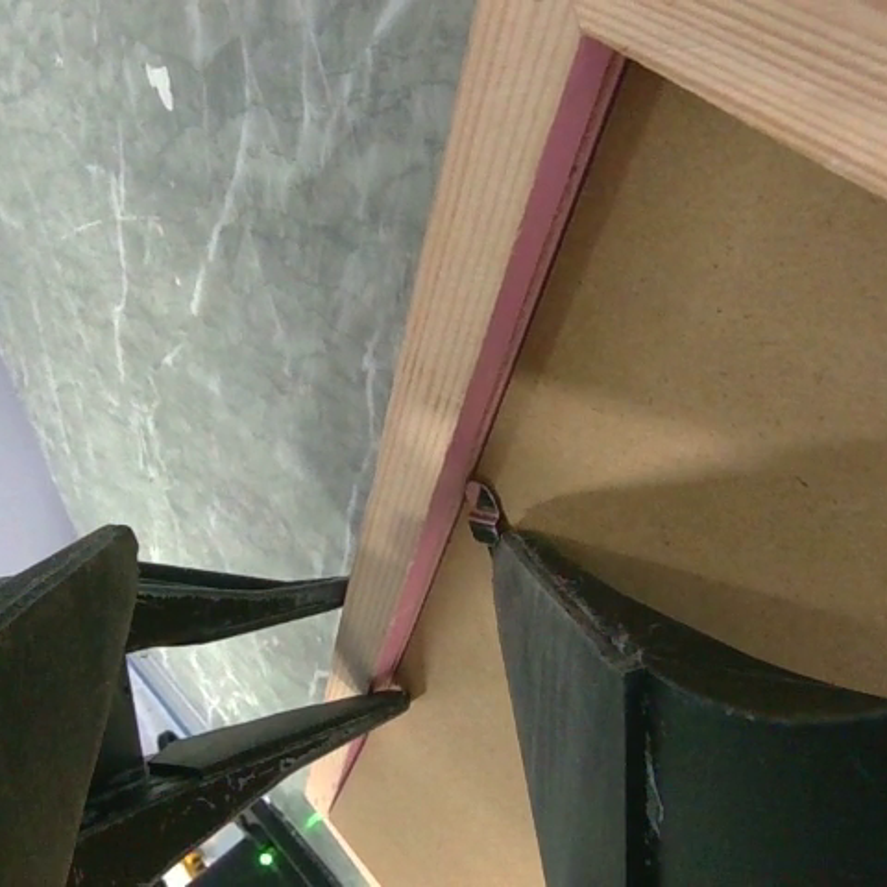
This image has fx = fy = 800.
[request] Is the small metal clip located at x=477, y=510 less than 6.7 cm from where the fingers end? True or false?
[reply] true
